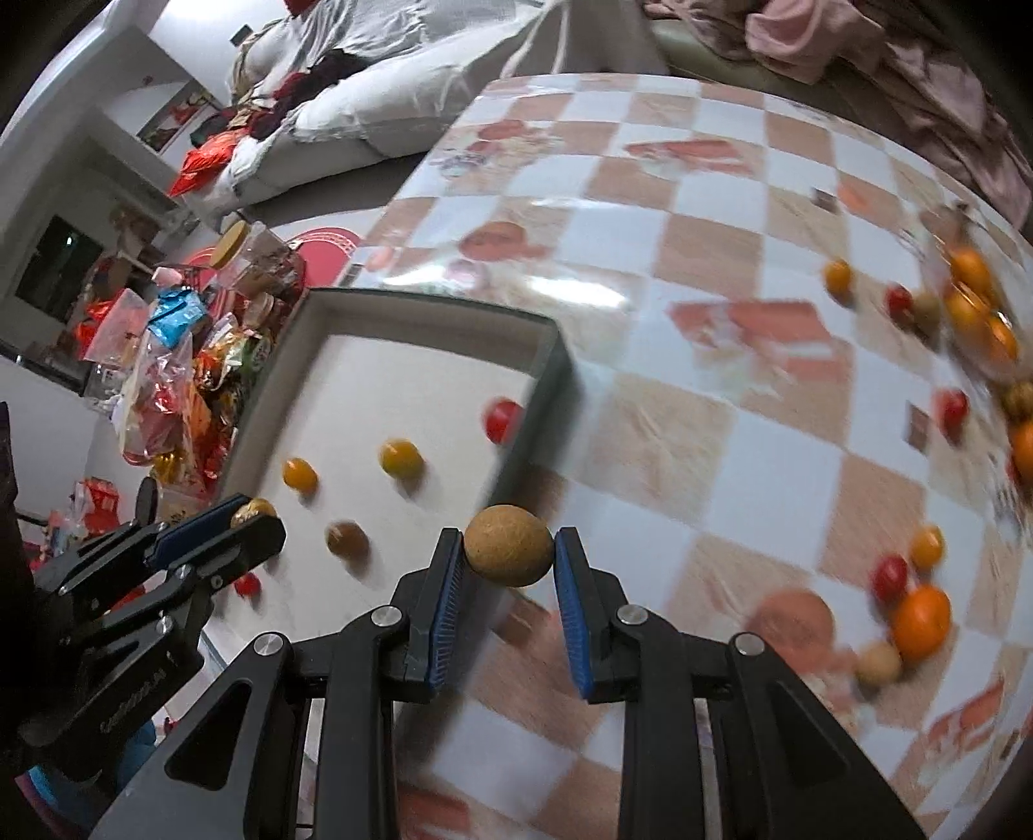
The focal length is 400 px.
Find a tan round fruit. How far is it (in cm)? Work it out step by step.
Pixel: (507, 543)
Endpoints: (492, 580), (526, 511)
Apparent size = √((526 − 492)² + (580 − 511)²) = 77 px
Physical size ≈ 2.3 cm
Depth = focal length × physical size ÷ apparent size = 400 × 2.3 ÷ 77 = 11.9 cm
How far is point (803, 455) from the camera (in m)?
0.15
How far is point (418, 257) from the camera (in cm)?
28.2
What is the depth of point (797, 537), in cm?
14.6
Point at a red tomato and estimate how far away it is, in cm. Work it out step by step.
Pixel: (511, 412)
Endpoints: (487, 435), (512, 400)
Apparent size = √((512 − 487)² + (435 − 400)²) = 43 px
Physical size ≈ 2.1 cm
Depth = focal length × physical size ÷ apparent size = 400 × 2.1 ÷ 43 = 19.5 cm
